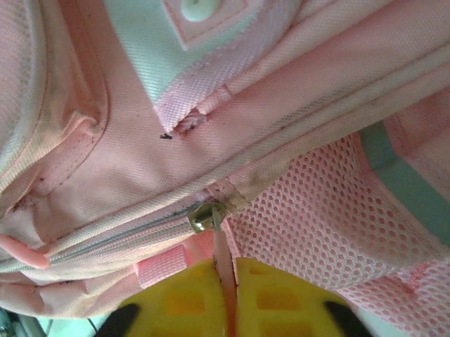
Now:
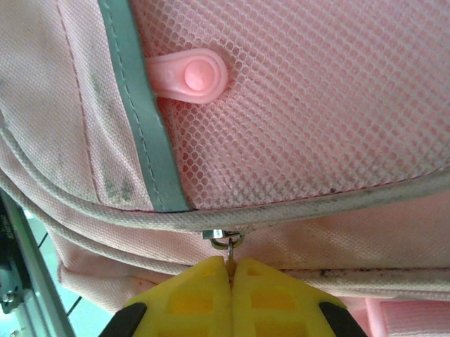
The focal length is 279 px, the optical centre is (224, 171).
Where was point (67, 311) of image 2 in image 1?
[45, 332]
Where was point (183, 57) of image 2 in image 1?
out of view
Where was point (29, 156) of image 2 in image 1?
out of view
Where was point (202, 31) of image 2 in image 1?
out of view
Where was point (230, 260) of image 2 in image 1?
on the gripper
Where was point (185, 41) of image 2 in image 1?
out of view
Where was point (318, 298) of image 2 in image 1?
on the gripper
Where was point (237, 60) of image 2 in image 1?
out of view
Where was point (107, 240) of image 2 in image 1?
out of view
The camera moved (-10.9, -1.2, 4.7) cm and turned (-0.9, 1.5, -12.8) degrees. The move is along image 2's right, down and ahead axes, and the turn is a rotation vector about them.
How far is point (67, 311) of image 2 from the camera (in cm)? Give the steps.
In image 1: (45, 332)
Lens distortion: small
Without the rotation = (45, 332) rotated by (0.9, -1.5, 12.8) degrees = (5, 284)
Shift in x = 5 − 67 = -62 px
Pixels from centre = 5 − 224 = -219 px
Depth = (focal length × move right − pixels from centre × move ahead) ÷ shift = (279 × (-10.9) − (-219) × 4.7) ÷ (-62) = (-3041.1 − (-1029.3)) ÷ (-62) = -2011.8 ÷ (-62) = 32.4 cm
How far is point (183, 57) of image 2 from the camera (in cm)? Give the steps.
In image 1: out of view, so can't triangulate
Depth ≈ 7.6 cm
